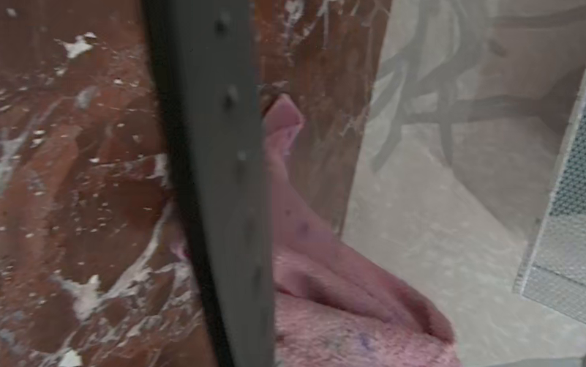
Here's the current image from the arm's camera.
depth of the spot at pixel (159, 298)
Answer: 33.0 centimetres.
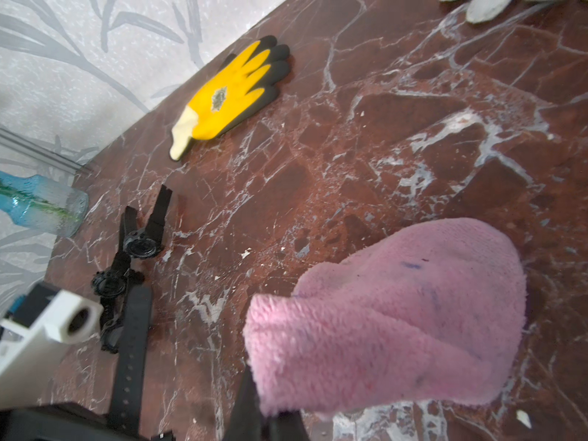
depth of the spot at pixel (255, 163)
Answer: 33.5 centimetres.
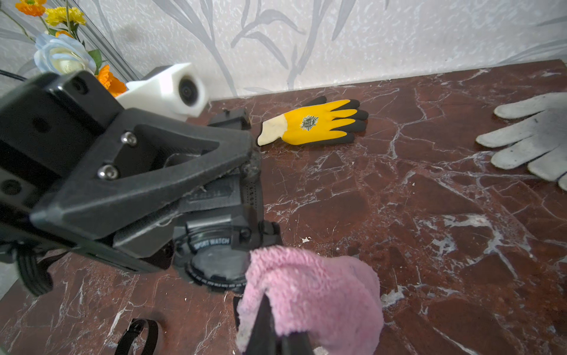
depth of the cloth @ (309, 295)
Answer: 7.3 centimetres.
